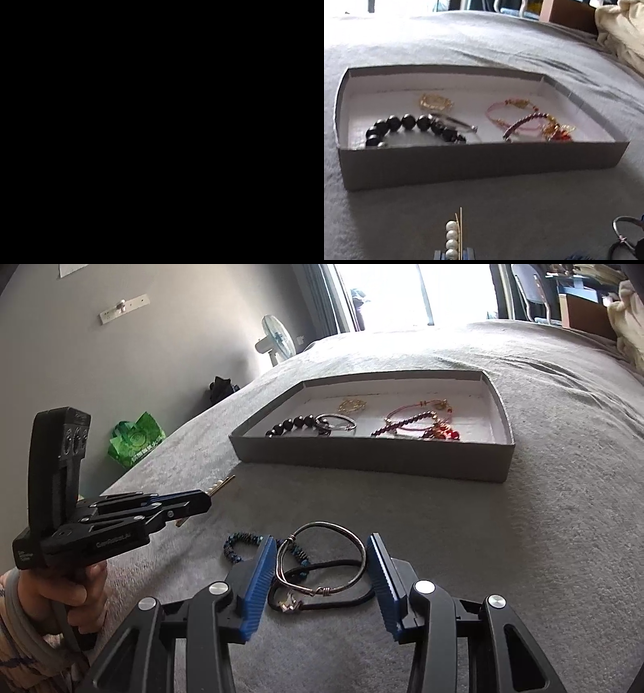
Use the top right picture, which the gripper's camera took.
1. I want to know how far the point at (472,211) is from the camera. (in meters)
The camera is 0.180 meters from the point at (472,211).
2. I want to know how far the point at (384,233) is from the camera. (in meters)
The camera is 0.147 meters from the point at (384,233).
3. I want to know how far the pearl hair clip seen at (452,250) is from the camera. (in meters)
The camera is 0.112 meters from the pearl hair clip seen at (452,250).
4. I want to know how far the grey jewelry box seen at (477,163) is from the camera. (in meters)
The camera is 0.202 meters from the grey jewelry box seen at (477,163).
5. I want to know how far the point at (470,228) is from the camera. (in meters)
The camera is 0.166 meters from the point at (470,228).
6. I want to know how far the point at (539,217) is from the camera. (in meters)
The camera is 0.189 meters from the point at (539,217).
